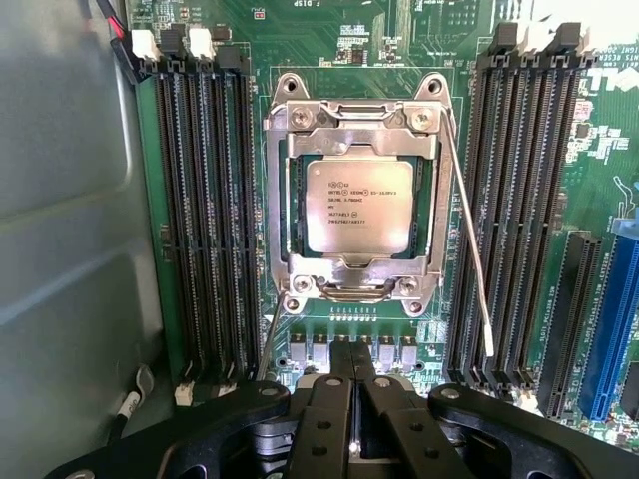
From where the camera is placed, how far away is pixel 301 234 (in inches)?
6.56

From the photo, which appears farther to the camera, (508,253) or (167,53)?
(508,253)

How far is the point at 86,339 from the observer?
5.42 inches

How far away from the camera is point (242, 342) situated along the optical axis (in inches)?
7.35

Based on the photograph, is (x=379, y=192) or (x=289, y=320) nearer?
(x=379, y=192)

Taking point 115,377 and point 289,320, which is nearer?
point 115,377

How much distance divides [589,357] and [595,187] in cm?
8.2

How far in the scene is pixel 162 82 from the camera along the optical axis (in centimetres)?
15.2

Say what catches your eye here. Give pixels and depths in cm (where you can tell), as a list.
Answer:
- cpu [359, 205]: 15.9 cm
- thin wire lever [471, 230]
- green board [344, 35]: 14.8 cm

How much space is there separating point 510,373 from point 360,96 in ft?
0.47

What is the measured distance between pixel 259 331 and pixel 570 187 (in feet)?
0.49

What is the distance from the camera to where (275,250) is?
172mm

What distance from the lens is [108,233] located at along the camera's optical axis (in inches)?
5.79

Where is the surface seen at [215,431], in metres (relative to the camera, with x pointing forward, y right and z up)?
(0.087, -0.023, -0.042)

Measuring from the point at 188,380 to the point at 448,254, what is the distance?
13.2 centimetres

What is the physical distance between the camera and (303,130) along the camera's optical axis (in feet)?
0.51

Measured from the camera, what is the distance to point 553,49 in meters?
0.13

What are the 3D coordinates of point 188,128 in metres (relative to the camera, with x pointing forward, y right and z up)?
(0.157, -0.052, 0.046)
